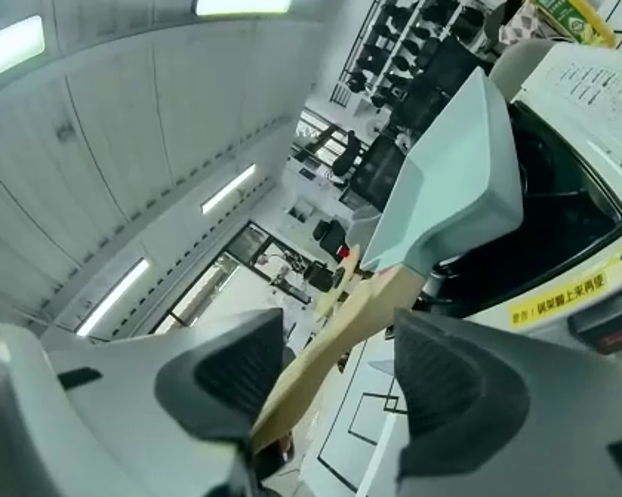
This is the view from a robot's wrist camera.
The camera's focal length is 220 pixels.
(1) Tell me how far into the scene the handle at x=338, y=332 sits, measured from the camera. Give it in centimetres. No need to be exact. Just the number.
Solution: 12
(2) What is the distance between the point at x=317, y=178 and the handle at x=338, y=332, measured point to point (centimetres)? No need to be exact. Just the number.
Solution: 512
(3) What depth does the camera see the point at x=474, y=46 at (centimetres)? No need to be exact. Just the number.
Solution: 131
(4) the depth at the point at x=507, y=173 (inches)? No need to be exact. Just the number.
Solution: 3
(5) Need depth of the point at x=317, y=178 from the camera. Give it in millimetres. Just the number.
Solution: 4961
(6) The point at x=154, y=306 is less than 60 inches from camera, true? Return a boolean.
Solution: false
